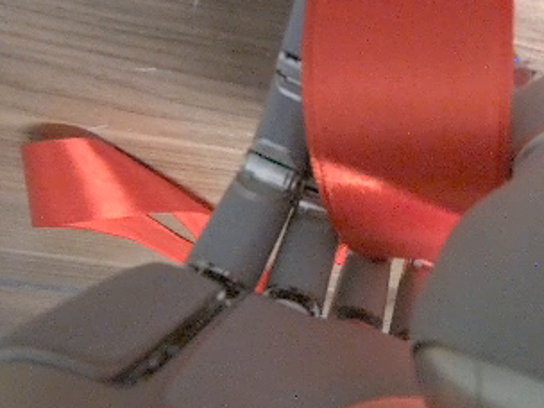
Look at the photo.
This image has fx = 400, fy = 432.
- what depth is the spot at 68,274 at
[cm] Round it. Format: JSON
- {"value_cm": 46}
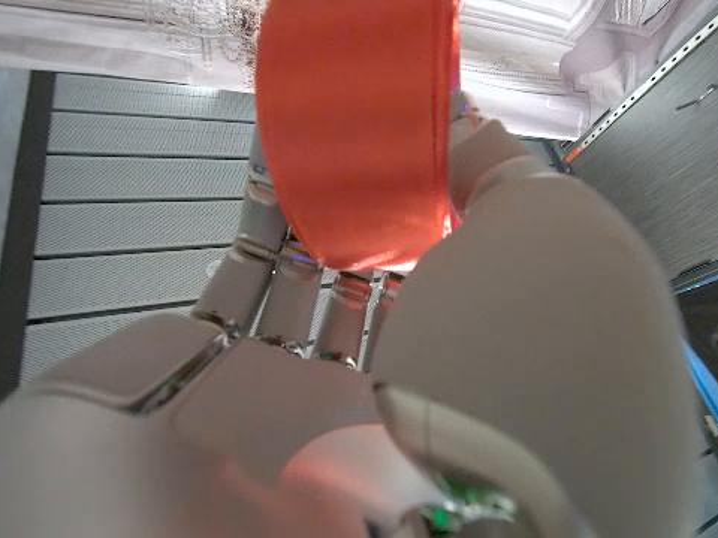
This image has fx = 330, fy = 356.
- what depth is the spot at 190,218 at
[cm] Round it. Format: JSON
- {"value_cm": 129}
